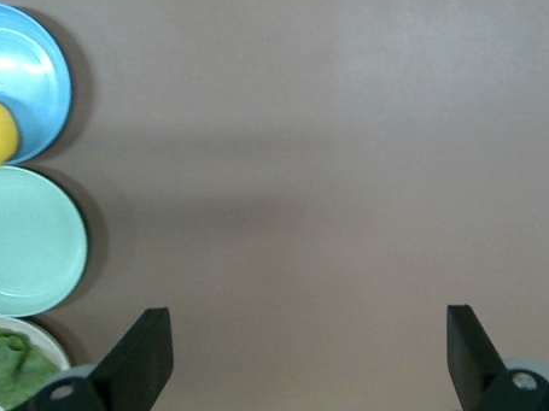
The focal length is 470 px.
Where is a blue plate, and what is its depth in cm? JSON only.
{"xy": [7, 59], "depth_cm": 57.1}
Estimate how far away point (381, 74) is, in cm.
58.3
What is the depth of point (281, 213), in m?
0.61
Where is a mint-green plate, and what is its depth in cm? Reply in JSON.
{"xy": [18, 228], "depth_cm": 60.0}
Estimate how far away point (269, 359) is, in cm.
63.3
